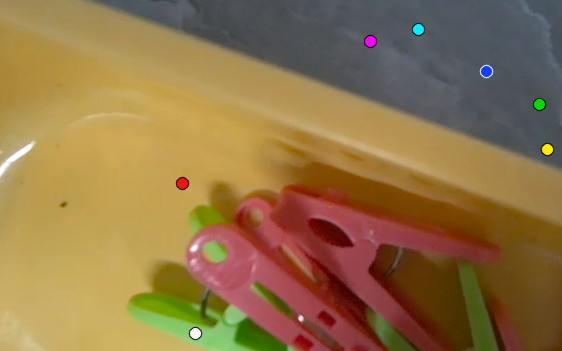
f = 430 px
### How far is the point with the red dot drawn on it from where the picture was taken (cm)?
12.8 centimeters

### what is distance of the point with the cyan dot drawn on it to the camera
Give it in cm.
11.0 centimeters

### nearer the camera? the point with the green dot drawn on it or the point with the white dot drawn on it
the point with the green dot drawn on it

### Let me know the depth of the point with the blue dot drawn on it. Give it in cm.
10.4 centimeters

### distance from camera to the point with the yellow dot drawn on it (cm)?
10.0 centimeters

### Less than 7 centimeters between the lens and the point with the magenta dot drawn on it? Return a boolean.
false

